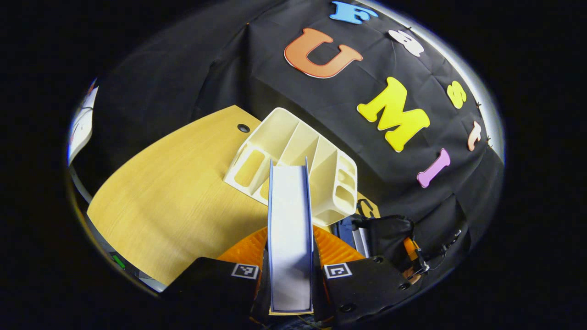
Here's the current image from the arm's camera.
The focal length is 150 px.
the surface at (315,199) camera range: 0.39 m
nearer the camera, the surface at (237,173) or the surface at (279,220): The surface at (279,220)
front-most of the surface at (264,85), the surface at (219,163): The surface at (219,163)
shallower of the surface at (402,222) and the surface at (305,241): The surface at (305,241)
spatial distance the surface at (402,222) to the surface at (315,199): 0.35 m
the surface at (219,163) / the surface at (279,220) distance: 0.31 m
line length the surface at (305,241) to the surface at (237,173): 0.31 m
